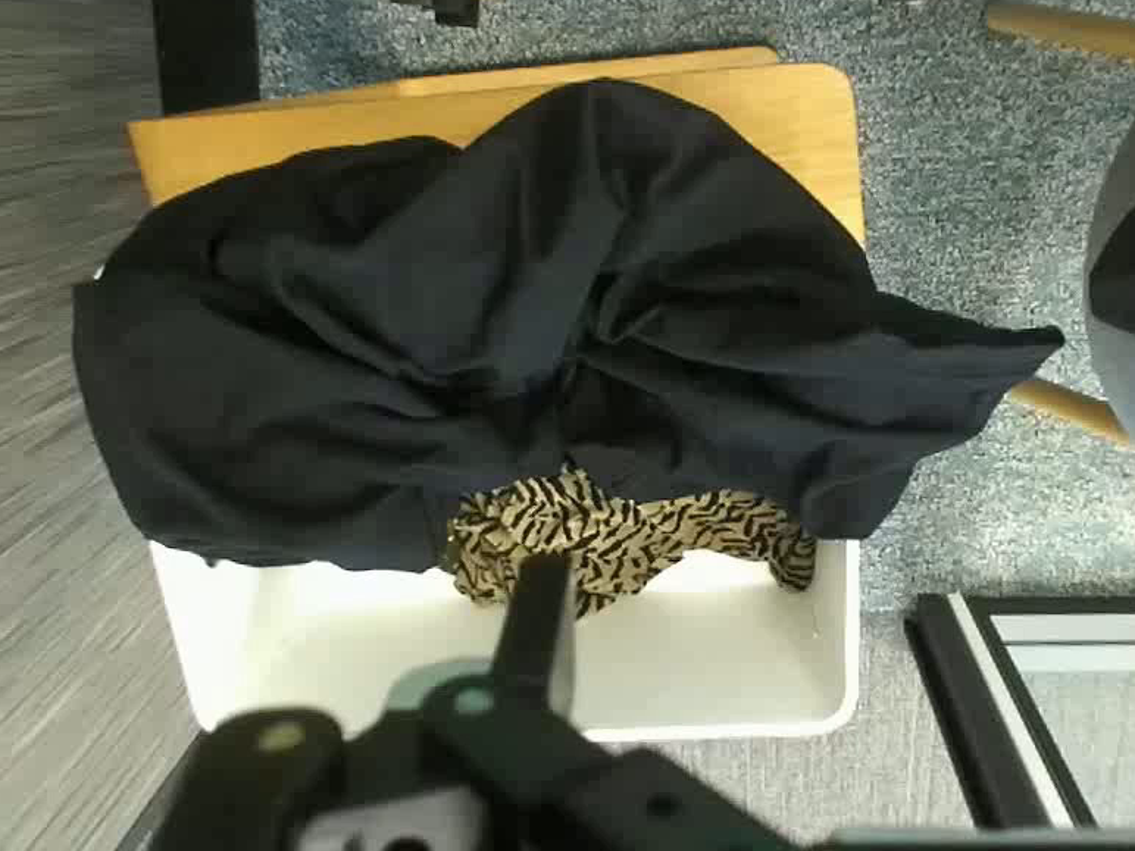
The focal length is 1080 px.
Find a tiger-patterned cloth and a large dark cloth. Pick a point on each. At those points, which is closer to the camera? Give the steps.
Tiger-patterned cloth: at (556, 528), depth ≈ 67.4 cm
Large dark cloth: at (541, 322), depth ≈ 51.1 cm
Compare the depths: 51.1 < 67.4
Closer: large dark cloth
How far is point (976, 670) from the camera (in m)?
1.475
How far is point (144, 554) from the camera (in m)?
1.058
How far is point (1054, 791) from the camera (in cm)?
131.2
